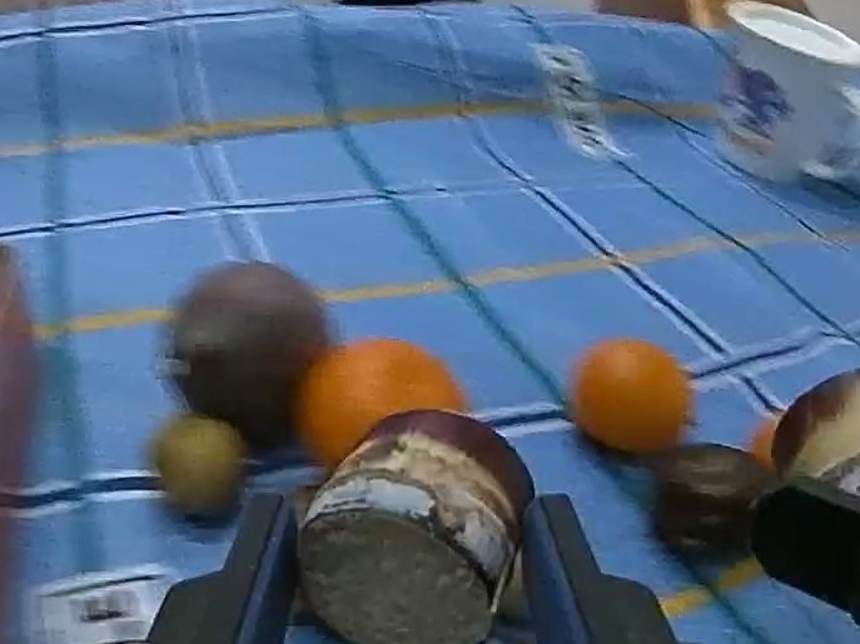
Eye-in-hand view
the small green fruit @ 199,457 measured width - 0.025 m
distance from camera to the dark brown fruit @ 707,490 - 0.193 m
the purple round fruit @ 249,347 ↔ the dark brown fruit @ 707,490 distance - 0.129 m
